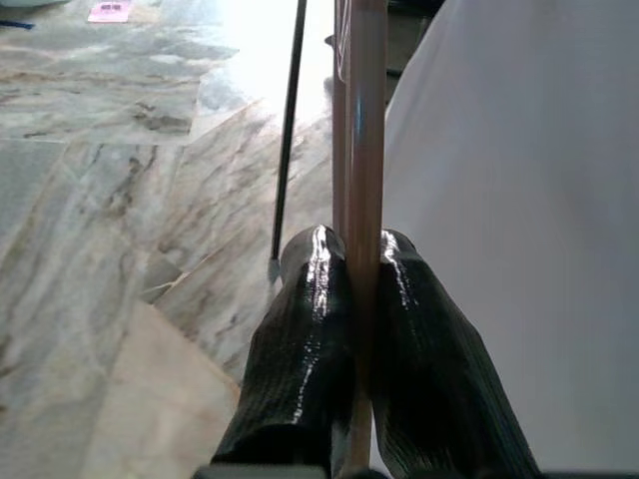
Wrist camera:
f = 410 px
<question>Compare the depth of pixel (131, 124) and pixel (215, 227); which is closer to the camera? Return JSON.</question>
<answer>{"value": "pixel (215, 227)"}</answer>
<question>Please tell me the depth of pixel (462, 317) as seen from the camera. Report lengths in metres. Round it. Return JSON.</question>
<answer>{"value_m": 0.07}</answer>
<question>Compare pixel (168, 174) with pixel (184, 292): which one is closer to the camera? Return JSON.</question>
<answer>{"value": "pixel (184, 292)"}</answer>
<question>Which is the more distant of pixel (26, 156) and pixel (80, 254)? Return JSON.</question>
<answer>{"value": "pixel (26, 156)"}</answer>
